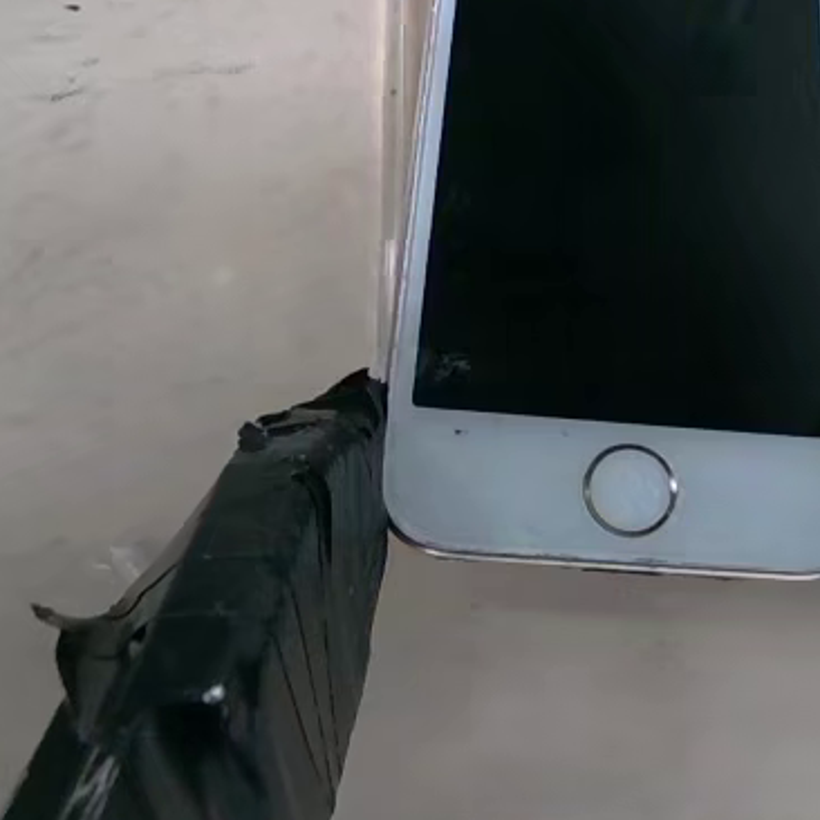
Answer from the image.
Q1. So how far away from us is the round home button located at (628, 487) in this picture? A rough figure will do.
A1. 10 centimeters

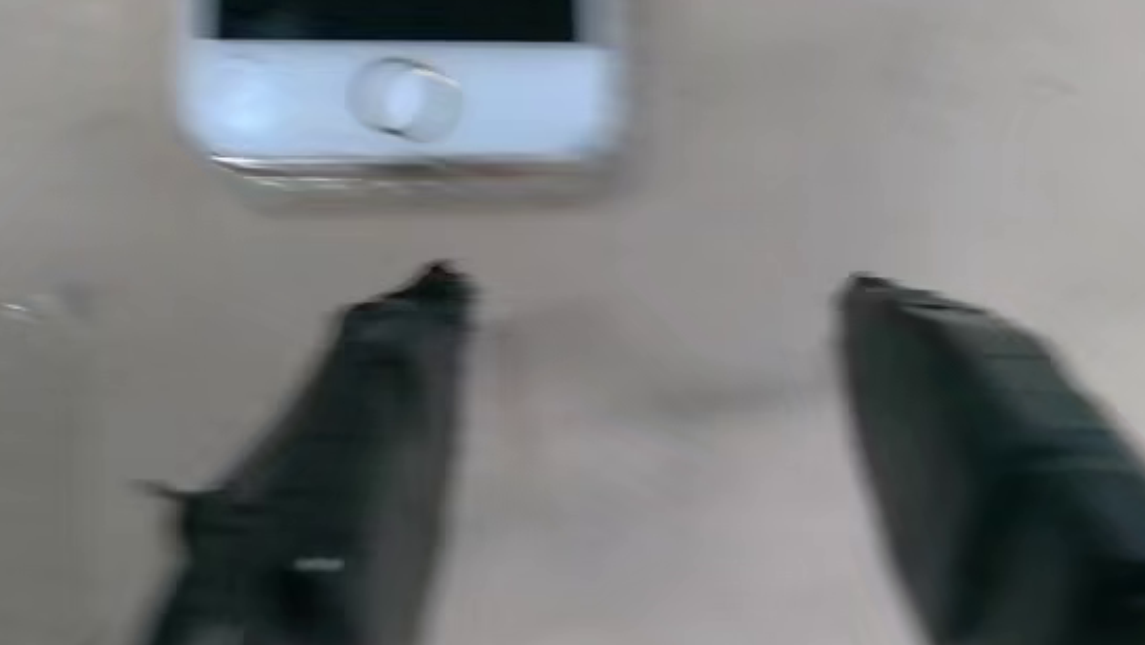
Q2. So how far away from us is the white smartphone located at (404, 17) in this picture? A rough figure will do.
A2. 11 centimeters

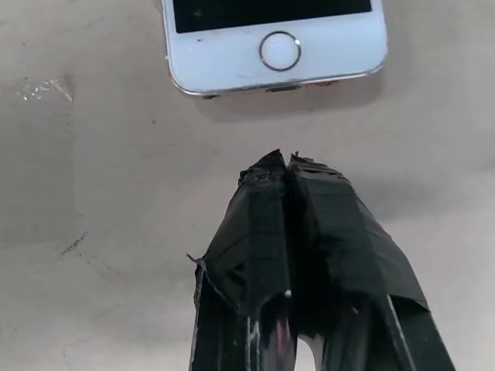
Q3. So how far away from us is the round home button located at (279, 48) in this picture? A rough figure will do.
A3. 10 centimeters

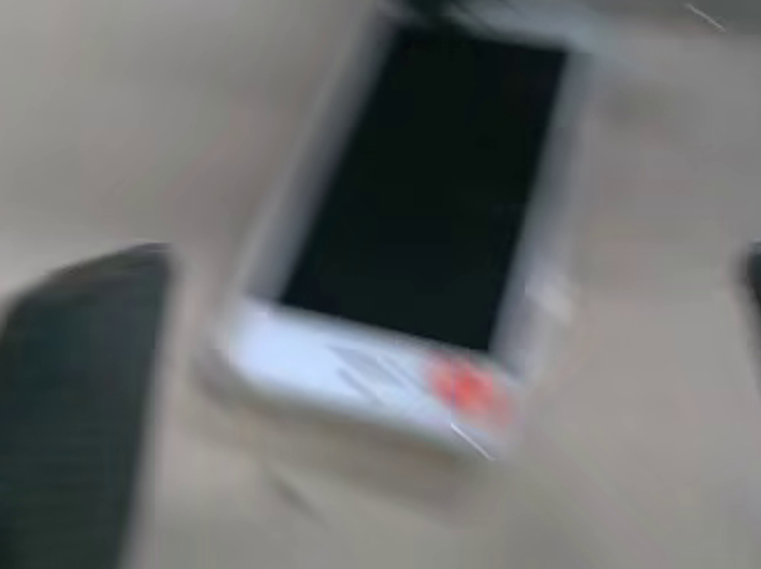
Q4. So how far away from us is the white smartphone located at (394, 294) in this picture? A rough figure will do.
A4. 18 centimeters

